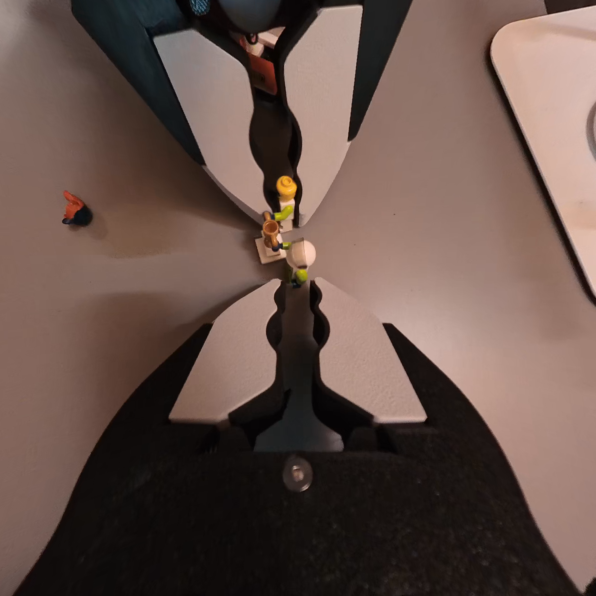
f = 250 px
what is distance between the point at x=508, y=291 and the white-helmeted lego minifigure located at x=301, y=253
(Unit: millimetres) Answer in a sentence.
The Euclidean distance from the point at x=508, y=291 to the white-helmeted lego minifigure located at x=301, y=253 measures 139 millimetres.
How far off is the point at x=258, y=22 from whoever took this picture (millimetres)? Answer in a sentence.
The distance from the camera to the point at x=258, y=22 comes out to 87 millimetres.
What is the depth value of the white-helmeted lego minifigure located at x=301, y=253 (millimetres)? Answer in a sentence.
The estimated depth of the white-helmeted lego minifigure located at x=301, y=253 from the camera is 122 millimetres.
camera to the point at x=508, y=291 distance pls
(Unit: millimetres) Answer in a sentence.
Judging by eye, the point at x=508, y=291 is 160 millimetres from the camera.
